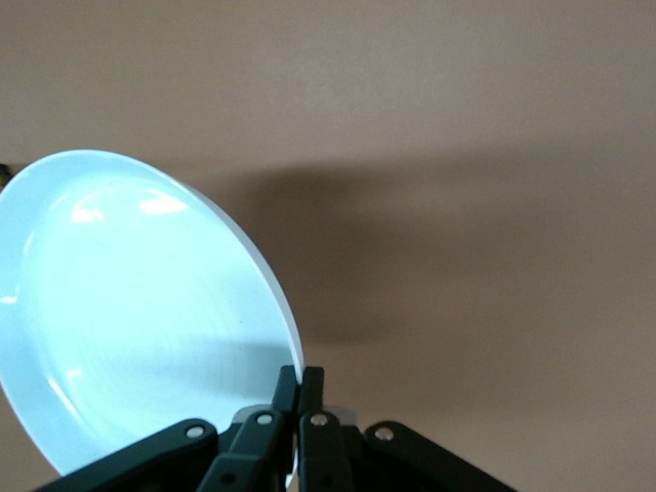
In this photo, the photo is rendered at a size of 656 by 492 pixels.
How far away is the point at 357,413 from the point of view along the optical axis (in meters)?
0.47

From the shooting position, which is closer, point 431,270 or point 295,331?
point 295,331

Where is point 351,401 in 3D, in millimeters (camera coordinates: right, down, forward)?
(24, 183, 472)

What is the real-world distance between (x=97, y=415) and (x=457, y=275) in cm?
33.1

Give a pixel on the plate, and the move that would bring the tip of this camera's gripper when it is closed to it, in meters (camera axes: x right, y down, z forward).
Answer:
(134, 308), offset (-0.083, -0.031, 0.025)

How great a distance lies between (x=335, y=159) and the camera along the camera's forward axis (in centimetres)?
38.9

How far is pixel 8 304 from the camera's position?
19.8 centimetres

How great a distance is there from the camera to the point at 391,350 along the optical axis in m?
0.45

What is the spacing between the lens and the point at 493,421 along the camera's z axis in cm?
45.7

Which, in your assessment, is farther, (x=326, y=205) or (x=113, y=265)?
(x=326, y=205)

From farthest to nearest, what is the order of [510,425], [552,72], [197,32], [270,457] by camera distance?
1. [510,425]
2. [197,32]
3. [552,72]
4. [270,457]

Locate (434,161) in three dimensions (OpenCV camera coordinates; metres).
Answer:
(0.099, -0.082, 0.379)

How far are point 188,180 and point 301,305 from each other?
181 mm

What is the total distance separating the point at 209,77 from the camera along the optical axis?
0.38m

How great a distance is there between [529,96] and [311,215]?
0.755 feet

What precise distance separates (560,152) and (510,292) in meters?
0.14

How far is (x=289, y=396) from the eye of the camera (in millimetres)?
133

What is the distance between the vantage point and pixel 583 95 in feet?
1.14
